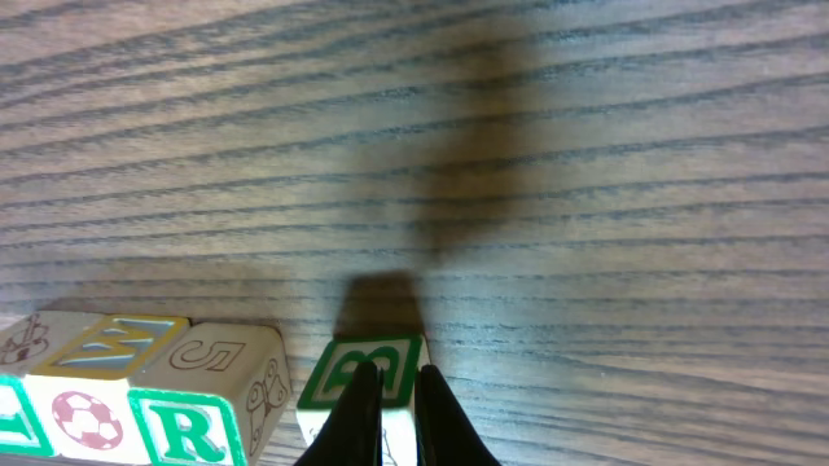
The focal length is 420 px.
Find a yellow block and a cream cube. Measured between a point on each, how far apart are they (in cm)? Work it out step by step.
Yellow block: pixel (119, 344), depth ≈ 12.3 cm
Cream cube: pixel (211, 395), depth ≈ 10.6 cm
Offset in the image plane ≈ 3.7 cm
Depth offset = 12.3 - 10.6 = 1.7 cm
Distance = √(offset in the image plane² + depth offset²) = √(3.7² + 1.7²) = 4.1 cm
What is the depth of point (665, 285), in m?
0.110
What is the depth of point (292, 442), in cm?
15.2
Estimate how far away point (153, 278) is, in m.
0.132
